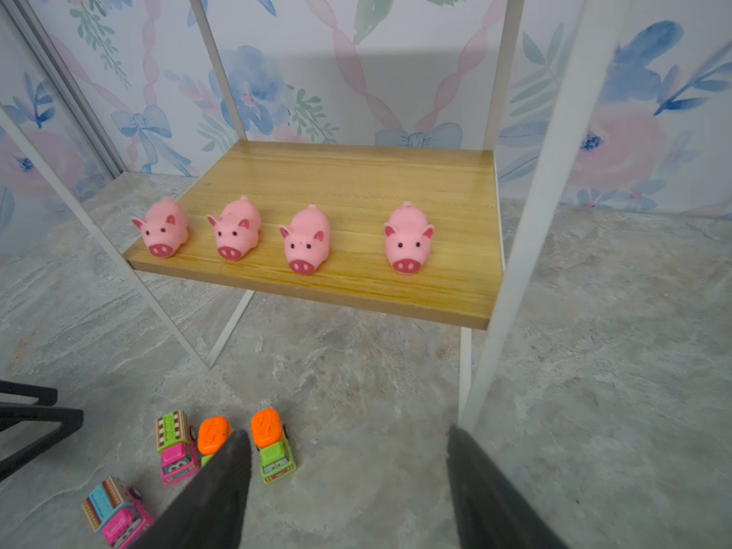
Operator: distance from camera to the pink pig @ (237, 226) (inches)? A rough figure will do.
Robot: 9 inches
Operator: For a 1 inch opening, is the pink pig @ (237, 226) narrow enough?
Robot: no
